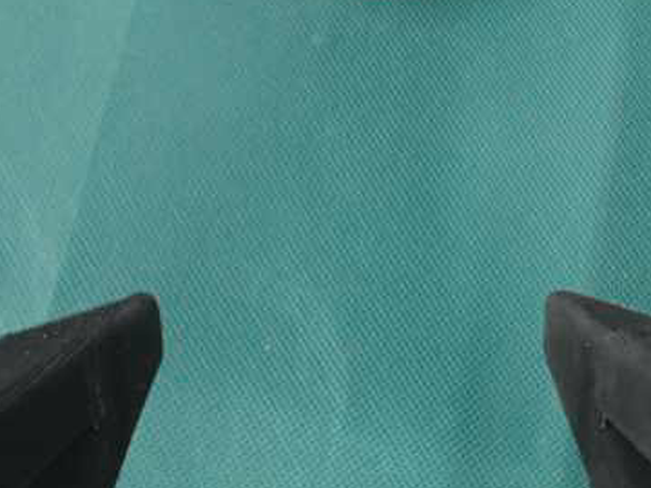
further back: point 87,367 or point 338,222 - Point 338,222.
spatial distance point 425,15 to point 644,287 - 83 millimeters.
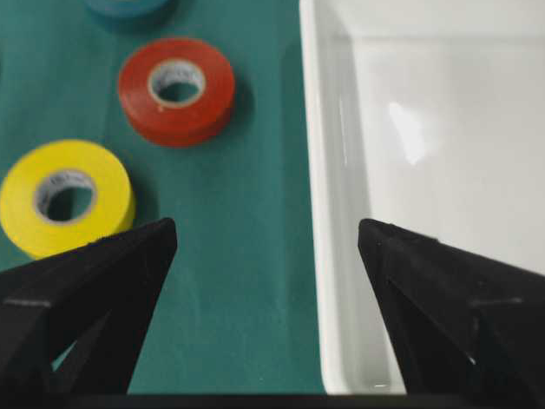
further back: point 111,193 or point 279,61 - Point 279,61.
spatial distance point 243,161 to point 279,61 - 84 millimeters.
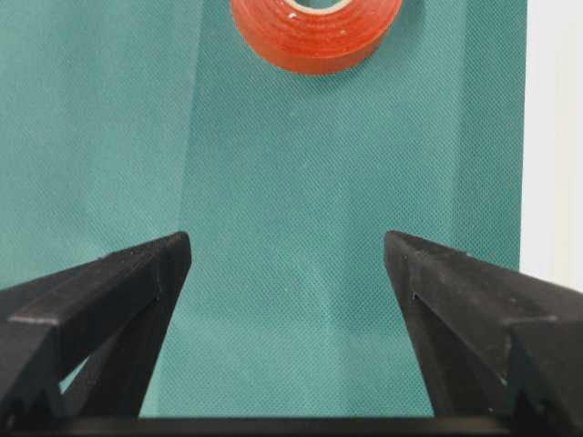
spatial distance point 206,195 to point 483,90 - 129 millimeters.
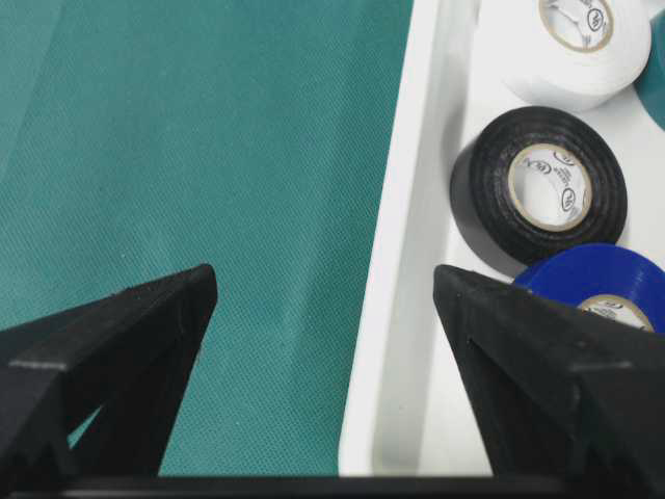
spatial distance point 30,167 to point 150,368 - 150 millimeters.
